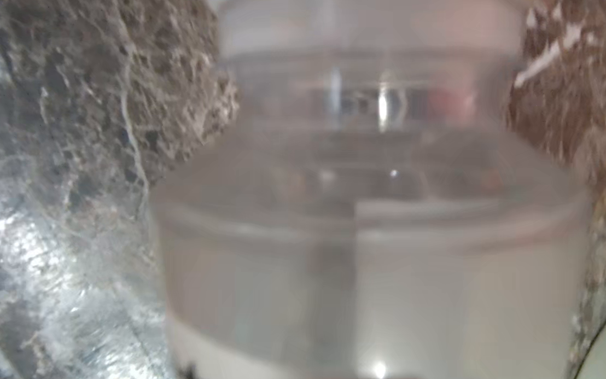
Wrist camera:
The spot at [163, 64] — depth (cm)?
Close to 13.9 cm.
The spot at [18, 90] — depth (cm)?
Close to 13.7 cm.
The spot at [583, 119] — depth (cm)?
Close to 16.0 cm.
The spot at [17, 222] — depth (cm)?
Close to 14.2 cm.
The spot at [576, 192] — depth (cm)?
Close to 16.4 cm.
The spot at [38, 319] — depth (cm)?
Close to 14.7 cm.
